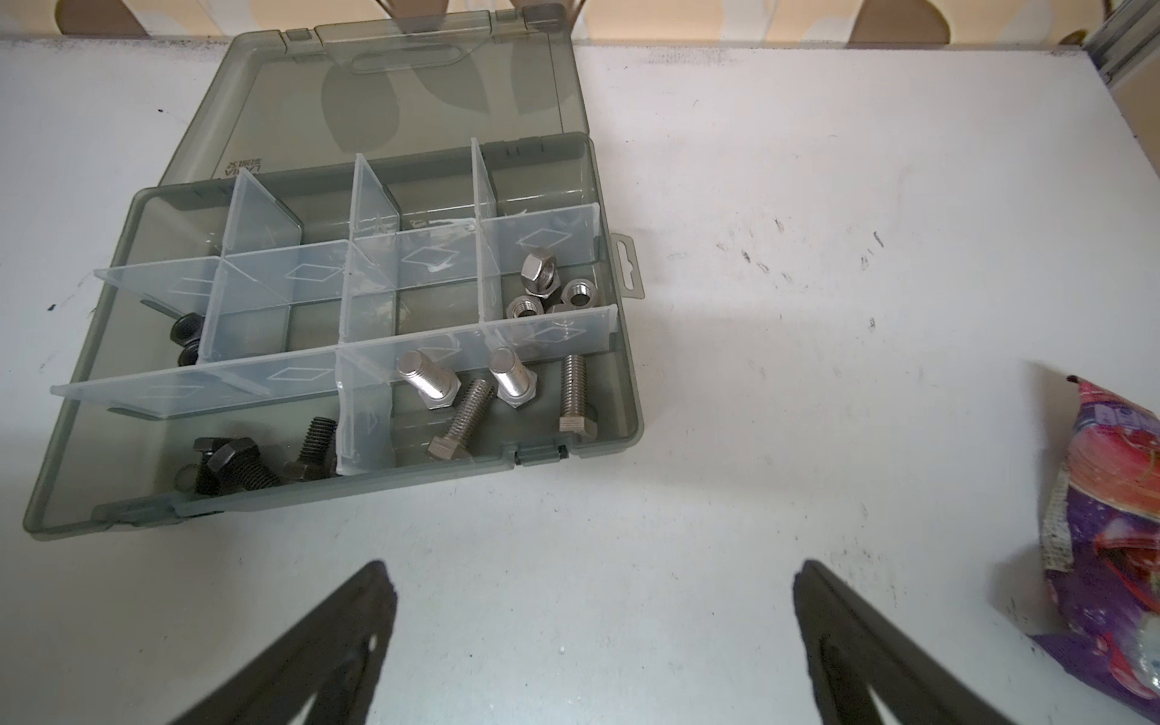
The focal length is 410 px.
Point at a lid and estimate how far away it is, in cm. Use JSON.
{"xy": [380, 89], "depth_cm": 37.0}
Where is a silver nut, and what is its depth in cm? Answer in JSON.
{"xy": [521, 303], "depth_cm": 27.0}
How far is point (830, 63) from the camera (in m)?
0.371
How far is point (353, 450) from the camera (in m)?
0.201
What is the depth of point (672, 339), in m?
0.272
